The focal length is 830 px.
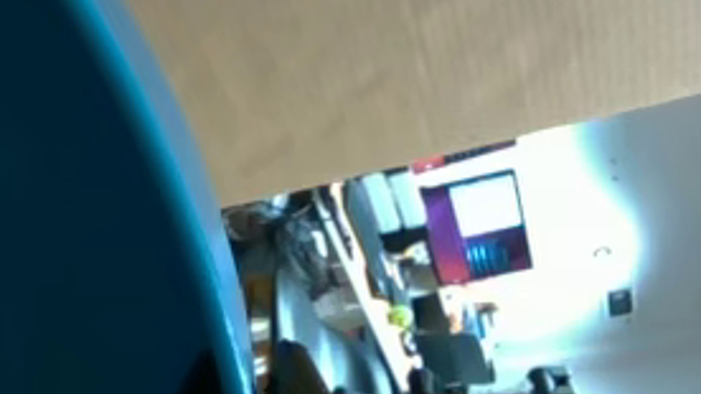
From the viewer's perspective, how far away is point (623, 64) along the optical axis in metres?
0.460

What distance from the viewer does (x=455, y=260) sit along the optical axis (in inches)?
136.35

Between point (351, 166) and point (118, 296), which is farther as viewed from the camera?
point (351, 166)

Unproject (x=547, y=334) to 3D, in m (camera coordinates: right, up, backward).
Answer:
(0.978, -0.681, -4.459)

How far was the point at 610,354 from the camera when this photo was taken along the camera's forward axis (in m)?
4.690

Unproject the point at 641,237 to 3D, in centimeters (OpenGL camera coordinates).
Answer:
(137.0, -17.8, -420.9)

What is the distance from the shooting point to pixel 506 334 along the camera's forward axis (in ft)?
14.570

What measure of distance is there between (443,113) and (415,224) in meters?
1.901

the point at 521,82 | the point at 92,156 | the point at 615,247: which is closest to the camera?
the point at 92,156

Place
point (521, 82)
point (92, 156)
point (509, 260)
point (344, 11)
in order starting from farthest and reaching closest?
point (509, 260) → point (521, 82) → point (344, 11) → point (92, 156)

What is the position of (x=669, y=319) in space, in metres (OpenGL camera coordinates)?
(1.578, -0.595, -4.480)

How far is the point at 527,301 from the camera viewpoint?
4319 mm

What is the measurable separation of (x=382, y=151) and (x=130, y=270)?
37.9 cm

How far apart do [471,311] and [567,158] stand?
37.43 inches

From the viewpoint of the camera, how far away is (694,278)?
14.305ft

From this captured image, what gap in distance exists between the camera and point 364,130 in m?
0.475

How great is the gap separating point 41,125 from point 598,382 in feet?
15.856

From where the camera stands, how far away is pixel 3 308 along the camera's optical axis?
0.124 metres

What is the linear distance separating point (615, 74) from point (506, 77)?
5.9cm

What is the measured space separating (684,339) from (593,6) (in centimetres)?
452.2

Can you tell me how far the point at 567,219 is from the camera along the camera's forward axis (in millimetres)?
4093

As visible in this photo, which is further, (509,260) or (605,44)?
(509,260)
